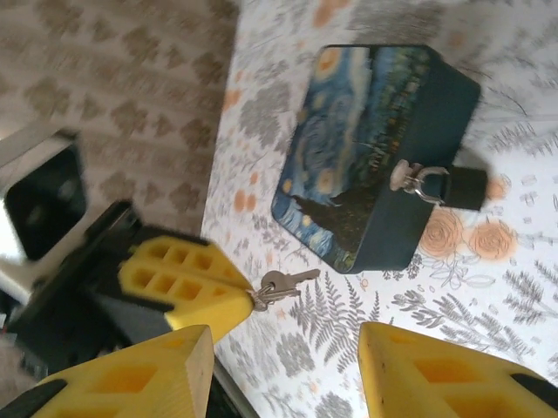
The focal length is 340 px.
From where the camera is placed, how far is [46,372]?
14.7cm

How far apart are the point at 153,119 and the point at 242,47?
0.231 m

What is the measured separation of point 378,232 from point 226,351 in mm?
410

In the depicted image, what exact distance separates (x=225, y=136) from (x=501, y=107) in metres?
0.493

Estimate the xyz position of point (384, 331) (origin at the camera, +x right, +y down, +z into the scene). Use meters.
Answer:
(0.025, 0.030, 0.083)

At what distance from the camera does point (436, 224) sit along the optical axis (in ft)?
0.929

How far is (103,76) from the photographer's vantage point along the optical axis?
0.627 metres

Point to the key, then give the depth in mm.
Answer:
[281, 282], 176 mm

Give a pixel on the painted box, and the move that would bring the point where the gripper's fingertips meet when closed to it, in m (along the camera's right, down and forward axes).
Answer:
[357,148], offset (0.058, -0.082, 0.169)

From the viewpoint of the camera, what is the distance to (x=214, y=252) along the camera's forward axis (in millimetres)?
181

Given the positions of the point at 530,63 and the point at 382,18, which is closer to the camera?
the point at 530,63

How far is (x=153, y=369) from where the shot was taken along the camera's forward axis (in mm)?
70

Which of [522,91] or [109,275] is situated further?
[522,91]

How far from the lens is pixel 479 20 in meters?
0.270

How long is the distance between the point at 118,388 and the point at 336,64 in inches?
11.35

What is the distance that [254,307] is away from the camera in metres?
0.169

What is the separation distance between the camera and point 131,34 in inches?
25.13

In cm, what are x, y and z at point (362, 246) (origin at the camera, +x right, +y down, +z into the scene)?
(6.0, 2.8, 25.1)

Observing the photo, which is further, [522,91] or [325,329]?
[325,329]

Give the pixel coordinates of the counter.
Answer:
(488, 287)
